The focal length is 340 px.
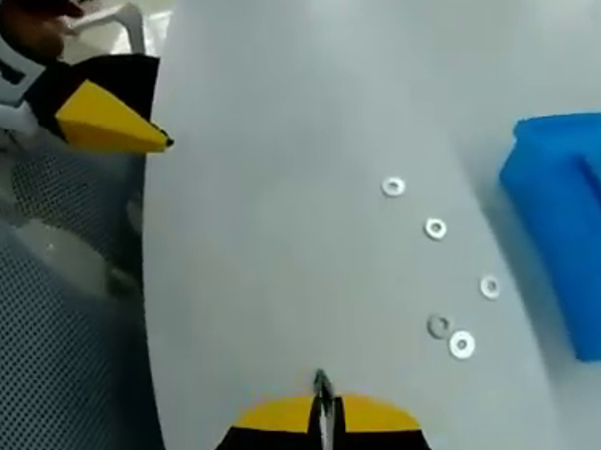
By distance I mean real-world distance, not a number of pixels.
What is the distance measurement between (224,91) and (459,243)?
0.24 metres

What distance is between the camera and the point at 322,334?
0.19 metres

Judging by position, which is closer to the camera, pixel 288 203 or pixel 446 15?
pixel 288 203

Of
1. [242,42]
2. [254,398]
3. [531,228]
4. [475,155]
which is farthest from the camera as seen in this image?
[242,42]

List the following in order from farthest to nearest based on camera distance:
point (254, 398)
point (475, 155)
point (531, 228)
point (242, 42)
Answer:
point (242, 42) > point (475, 155) > point (531, 228) > point (254, 398)

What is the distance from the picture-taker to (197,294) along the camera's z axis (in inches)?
8.09

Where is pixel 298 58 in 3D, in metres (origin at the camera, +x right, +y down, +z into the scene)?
(-0.004, -0.164, 0.303)

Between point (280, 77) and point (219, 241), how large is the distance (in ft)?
0.55

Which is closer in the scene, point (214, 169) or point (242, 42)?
point (214, 169)

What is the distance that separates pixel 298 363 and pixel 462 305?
0.10 m

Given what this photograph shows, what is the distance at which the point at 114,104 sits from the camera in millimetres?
108

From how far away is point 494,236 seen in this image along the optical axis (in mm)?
202

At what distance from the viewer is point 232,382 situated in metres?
0.18

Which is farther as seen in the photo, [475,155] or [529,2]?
[529,2]

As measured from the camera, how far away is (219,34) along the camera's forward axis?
344mm

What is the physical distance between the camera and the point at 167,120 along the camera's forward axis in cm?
28.2

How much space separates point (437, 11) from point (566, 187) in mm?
277

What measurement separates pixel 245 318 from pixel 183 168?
0.426ft

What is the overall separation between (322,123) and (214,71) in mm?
137

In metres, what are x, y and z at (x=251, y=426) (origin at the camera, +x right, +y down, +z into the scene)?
(-0.014, 0.053, 0.077)

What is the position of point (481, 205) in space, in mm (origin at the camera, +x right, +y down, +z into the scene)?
(127, -15, 214)

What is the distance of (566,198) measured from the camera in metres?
0.21

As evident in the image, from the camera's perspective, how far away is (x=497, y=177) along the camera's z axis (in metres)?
0.22
